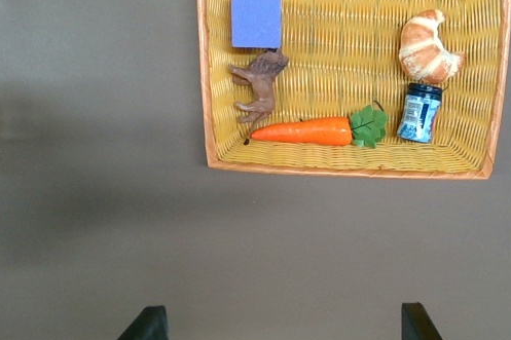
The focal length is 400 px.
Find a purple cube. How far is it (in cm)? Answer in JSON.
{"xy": [254, 13], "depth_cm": 48.2}
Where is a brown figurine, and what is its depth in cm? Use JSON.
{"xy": [270, 63], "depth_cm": 53.5}
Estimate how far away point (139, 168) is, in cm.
58.0
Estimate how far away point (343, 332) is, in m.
0.648
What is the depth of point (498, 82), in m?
0.537
